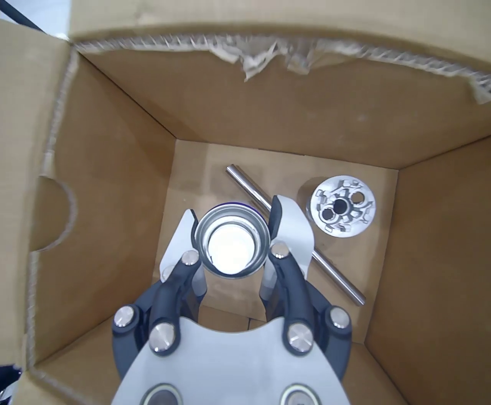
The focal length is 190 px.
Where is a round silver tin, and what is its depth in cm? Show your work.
Location: (232, 238)
Edge pixels: (218, 205), (248, 275)
Size in the image = √((248 - 218)² + (275 - 205)²) = 76 px
Real size ≈ 3.9 cm
Distance from the camera = focal length · real size / size in the image = 190 · 3.9 / 76 = 9.8 cm
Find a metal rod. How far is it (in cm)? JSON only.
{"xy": [261, 198], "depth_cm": 22.3}
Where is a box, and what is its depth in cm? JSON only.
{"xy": [123, 125], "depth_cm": 16.2}
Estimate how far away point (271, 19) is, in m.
0.082
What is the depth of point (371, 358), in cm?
18.8
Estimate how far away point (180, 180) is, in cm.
25.3
